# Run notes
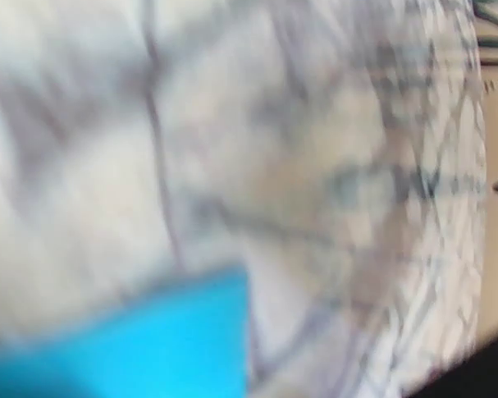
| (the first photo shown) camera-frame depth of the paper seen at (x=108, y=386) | 9 centimetres. |
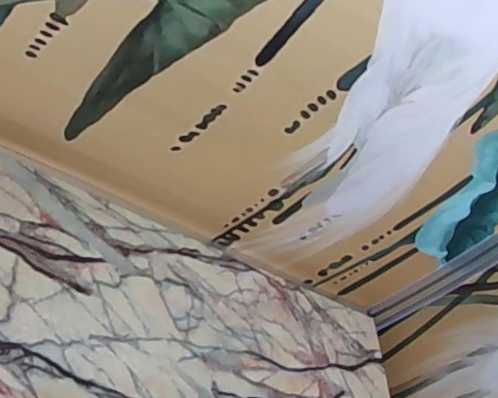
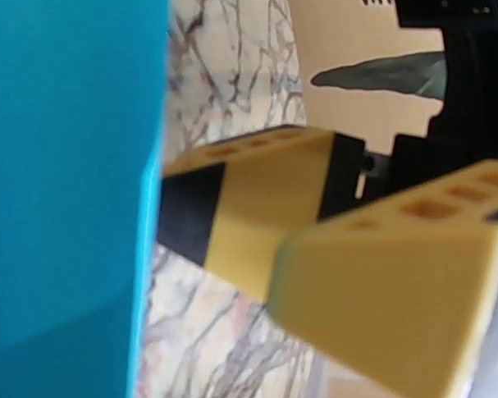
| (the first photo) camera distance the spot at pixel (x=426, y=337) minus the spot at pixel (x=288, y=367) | 18 centimetres. |
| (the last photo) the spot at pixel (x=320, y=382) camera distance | 67 centimetres. |
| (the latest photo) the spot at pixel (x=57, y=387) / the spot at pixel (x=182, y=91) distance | 15 centimetres. |
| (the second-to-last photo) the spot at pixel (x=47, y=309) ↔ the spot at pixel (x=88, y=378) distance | 7 centimetres. |
